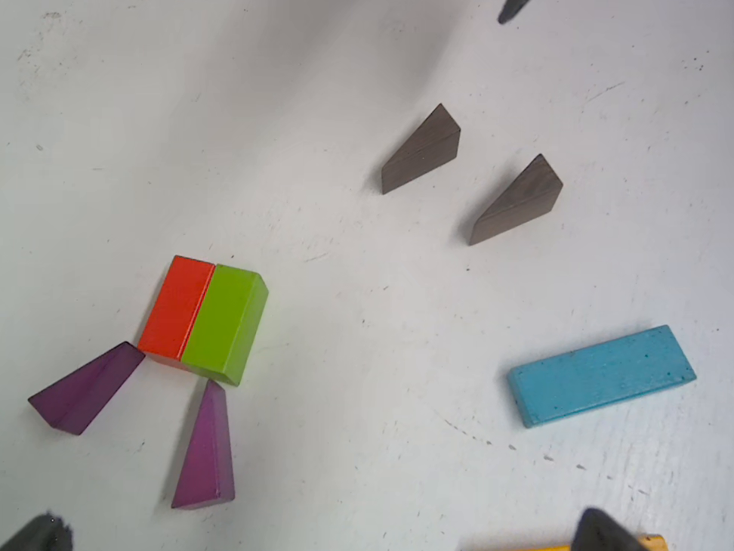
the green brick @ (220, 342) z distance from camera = 29.4 cm.
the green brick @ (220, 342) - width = 3.6 cm.
